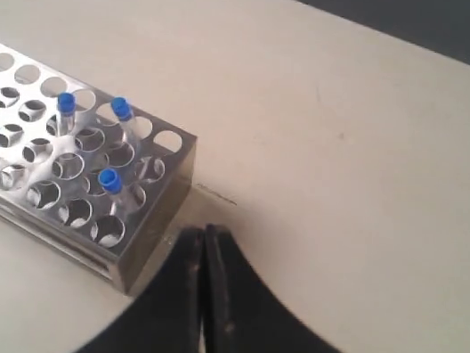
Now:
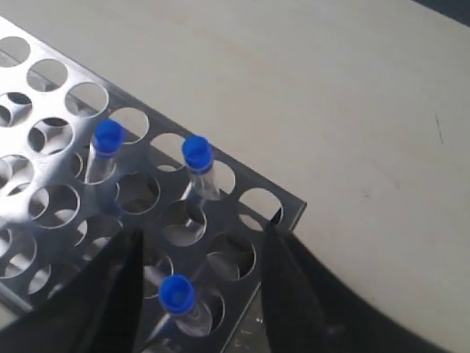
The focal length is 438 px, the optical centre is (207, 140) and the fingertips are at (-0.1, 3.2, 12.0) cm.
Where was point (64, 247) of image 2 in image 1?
[46, 173]
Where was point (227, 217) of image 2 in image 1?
[146, 148]
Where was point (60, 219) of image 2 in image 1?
[43, 159]
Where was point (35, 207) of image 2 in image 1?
[26, 153]
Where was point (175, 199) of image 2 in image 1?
[114, 142]
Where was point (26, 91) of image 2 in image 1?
[14, 85]
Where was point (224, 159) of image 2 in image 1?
[145, 115]
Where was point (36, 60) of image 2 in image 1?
[19, 66]
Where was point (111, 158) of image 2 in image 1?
[70, 117]
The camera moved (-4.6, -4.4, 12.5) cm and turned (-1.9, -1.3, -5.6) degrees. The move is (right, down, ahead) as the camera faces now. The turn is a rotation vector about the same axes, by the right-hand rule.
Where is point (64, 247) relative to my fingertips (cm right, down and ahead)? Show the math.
Same point in image 1: (46, 173)
Lens distortion: small
Corrected for the turn = (46, 173) rotated by (1.9, 1.3, 5.6) degrees = (56, 143)
Disparity in y = 143 - 247 = -104 px
Pixels from centre = 143 - 140 = 3 px
Depth = (focal length * move down - pixels from centre * move ahead) / disparity = (438 * (-4.4) - 3 * 12.5) / (-104) = (-1927.2 - 37.5) / (-104) = -1964.7 / (-104) = 18.9 cm
Right of the camera = (x - centre x) * depth / focal length = (64 - 207) * 18.9 / 438 = -6.2 cm
Down from the camera = (y - centre y) * depth / focal length = (247 - 140) * 18.9 / 438 = 4.6 cm
From the fingertips = (right, down, depth) - fingertips = (-6.2, 4.6, 18.9) - (-0.1, 3.2, 12.0) = (-6.1, 1.4, 6.9) cm
Between the fingers? no
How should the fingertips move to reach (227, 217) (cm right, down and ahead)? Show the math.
Same point in image 1: (146, 148)
Lens distortion: small
Corrected for the turn = (146, 148) rotated by (1.9, 1.3, 5.6) degrees = (156, 128)
Disparity in y = 128 - 217 = -89 px
Pixels from centre = 128 - 140 = -12 px
Depth = (focal length * move down - pixels from centre * move ahead) / disparity = (438 * (-4.4) - (-12) * 12.5) / (-89) = (-1927.2 - (-150)) / (-89) = -1777.2 / (-89) = 20.0 cm
Right of the camera = (x - centre x) * depth / focal length = (227 - 207) * 20.0 / 438 = 0.9 cm
Down from the camera = (y - centre y) * depth / focal length = (217 - 140) * 20.0 / 438 = 3.5 cm
From the fingertips = (right, down, depth) - fingertips = (0.9, 3.5, 20.0) - (-0.1, 3.2, 12.0) = (1.0, 0.3, 8.0) cm
Between the fingers? no
